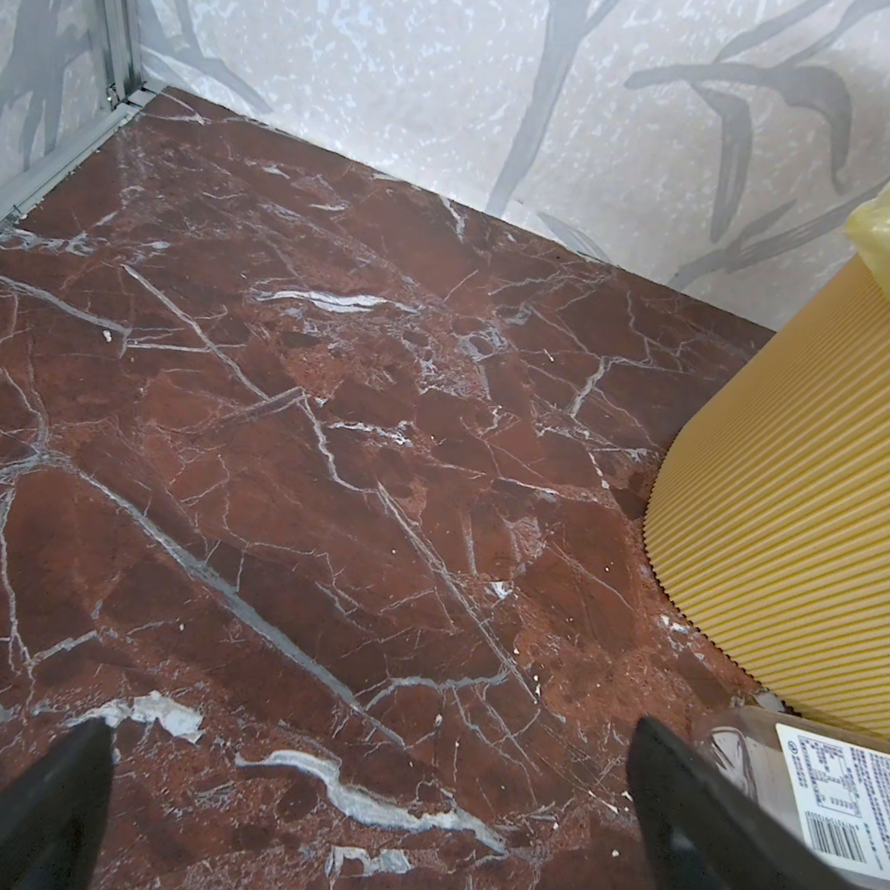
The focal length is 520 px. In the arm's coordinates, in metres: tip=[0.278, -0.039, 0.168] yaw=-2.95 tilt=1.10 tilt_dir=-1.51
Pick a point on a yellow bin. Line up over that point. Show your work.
Yellow bin: pixel (879, 520)
Spot straight below the gripper: (266, 814)
Gap right in the picture: about 0.233 m
Gap up in the picture: about 0.092 m
Picture right, in the arm's axes = (cos(yaw), sin(yaw)) = (cos(-2.95), sin(-2.95)) = (-0.982, -0.190)
Picture up, in the arm's axes = (-sin(yaw), cos(yaw)) = (0.190, -0.982)
Move = gap right * picture right + gap up * picture up = 0.233 * (-0.982, -0.190) + 0.092 * (0.190, -0.982) = (-0.211, -0.135) m
Goal = tip + move = (0.278, -0.039) + (-0.211, -0.135) = (0.067, -0.174) m
Distance to move = sqrt((-0.211)^2 + (-0.135)^2) = 0.250 m
Lined up to begin with (within 0.02 m)? 0.250 >= 0.02, so no
